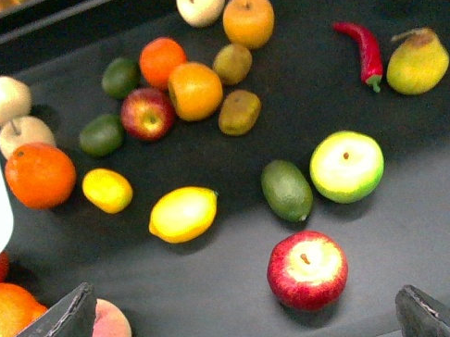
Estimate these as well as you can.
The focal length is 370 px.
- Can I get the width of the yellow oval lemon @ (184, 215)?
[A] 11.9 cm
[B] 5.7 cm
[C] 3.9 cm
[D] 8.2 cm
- [D] 8.2 cm
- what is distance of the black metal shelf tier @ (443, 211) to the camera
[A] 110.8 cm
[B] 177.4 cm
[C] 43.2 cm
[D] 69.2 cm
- [C] 43.2 cm
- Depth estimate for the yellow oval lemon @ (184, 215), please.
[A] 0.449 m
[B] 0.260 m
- [A] 0.449 m
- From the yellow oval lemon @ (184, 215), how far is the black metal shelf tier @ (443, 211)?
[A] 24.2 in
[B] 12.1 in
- [B] 12.1 in
